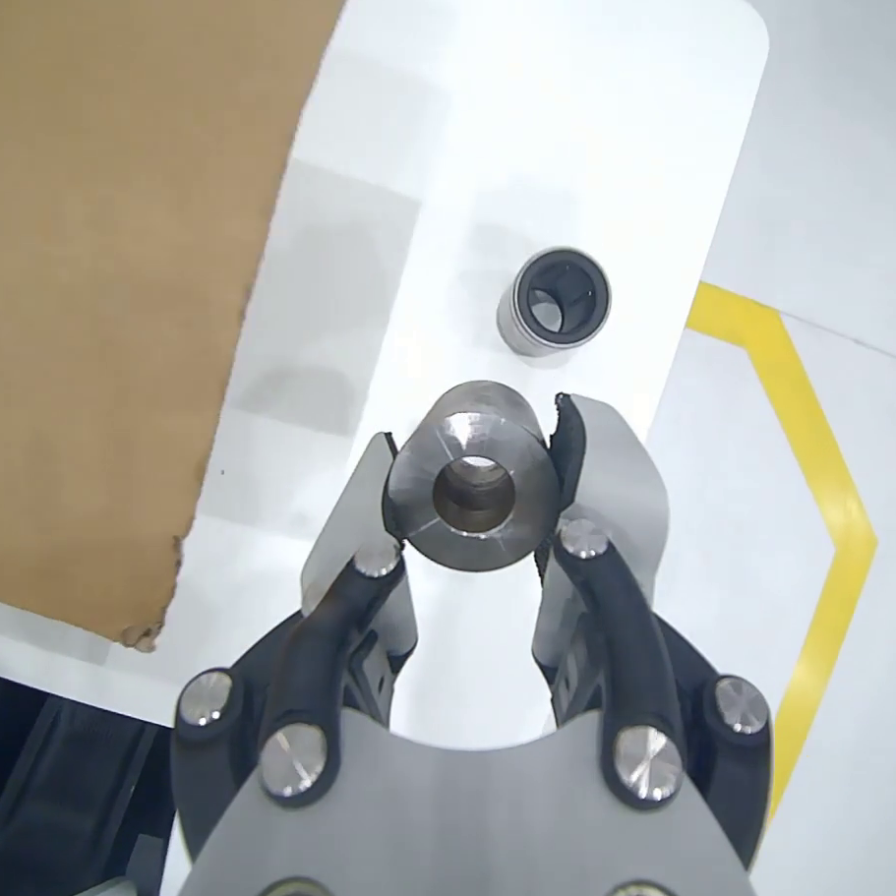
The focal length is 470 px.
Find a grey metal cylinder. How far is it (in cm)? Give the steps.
Pixel: (475, 481)
Edges: (392, 505), (547, 453)
Apparent span = sqrt((547 - 392)^2 + (505 - 453)^2) = 163 px
True span: about 3.6 cm
Depth = focal length * true span / apparent span = 470 * 3.6 / 163 = 10.4 cm
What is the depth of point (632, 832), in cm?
5.2
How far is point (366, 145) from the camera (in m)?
0.291
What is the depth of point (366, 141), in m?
0.290
